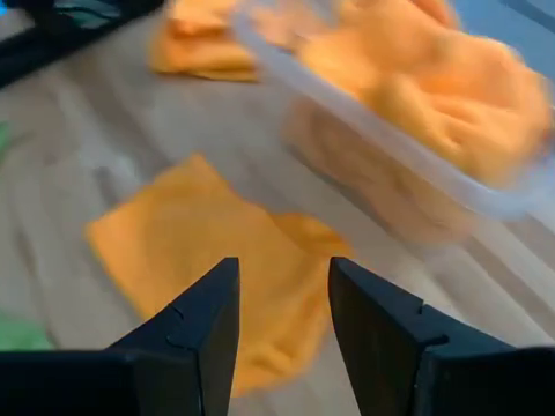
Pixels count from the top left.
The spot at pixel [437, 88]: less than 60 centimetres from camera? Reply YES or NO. YES
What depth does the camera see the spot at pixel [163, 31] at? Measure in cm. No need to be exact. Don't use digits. Forty-six centimetres
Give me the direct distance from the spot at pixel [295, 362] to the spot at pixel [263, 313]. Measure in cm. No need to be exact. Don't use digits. Four centimetres
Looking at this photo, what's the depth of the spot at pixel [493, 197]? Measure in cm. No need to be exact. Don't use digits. Twenty-one centimetres
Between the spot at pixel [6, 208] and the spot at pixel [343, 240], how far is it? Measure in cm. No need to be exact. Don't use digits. Thirty-seven centimetres
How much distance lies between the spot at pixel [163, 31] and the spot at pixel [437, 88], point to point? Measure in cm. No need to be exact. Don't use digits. Thirty-five centimetres
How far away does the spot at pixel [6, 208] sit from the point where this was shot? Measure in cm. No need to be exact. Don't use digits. Forty centimetres
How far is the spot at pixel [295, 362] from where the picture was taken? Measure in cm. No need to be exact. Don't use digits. Twenty-nine centimetres
